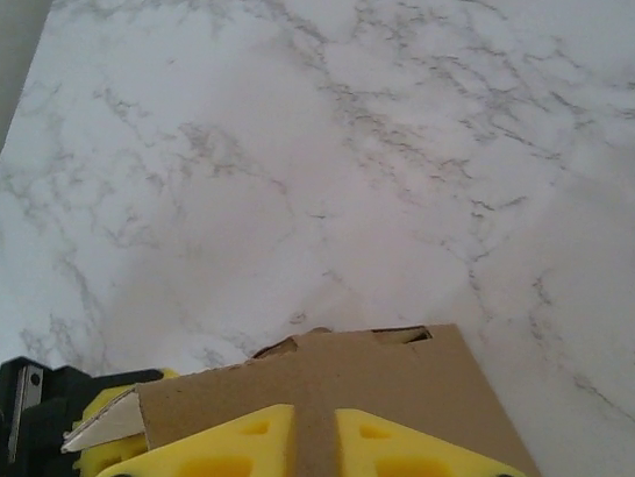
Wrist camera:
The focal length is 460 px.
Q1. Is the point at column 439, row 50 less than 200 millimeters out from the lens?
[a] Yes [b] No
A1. [b]

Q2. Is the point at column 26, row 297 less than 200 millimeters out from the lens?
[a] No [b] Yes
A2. [a]

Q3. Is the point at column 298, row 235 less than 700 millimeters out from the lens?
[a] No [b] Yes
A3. [b]

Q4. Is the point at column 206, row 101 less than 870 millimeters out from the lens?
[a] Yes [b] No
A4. [a]

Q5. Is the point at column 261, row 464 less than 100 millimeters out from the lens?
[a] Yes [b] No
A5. [a]

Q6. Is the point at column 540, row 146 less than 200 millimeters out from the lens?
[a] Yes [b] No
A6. [b]

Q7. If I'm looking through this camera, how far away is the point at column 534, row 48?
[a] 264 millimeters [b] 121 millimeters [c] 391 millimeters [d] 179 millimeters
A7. [a]

